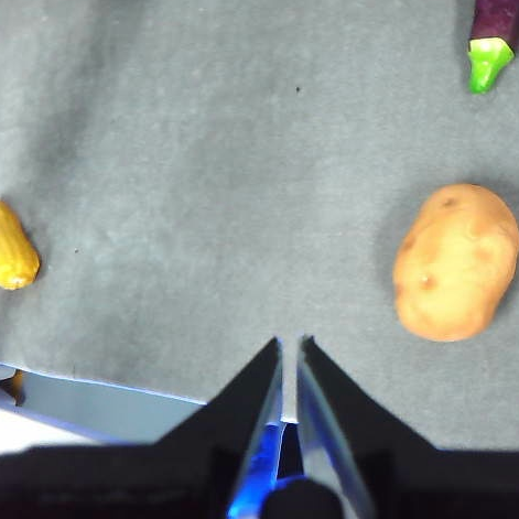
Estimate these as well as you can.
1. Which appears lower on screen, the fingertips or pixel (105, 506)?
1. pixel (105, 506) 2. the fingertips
1
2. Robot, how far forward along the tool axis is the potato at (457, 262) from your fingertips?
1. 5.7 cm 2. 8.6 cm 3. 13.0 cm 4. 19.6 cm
3
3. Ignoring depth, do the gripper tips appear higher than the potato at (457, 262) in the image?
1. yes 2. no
2
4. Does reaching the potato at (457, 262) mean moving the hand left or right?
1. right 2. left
1
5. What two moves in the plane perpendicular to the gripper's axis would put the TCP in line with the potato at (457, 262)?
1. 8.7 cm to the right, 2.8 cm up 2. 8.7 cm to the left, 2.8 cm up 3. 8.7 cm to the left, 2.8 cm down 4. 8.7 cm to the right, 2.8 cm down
4
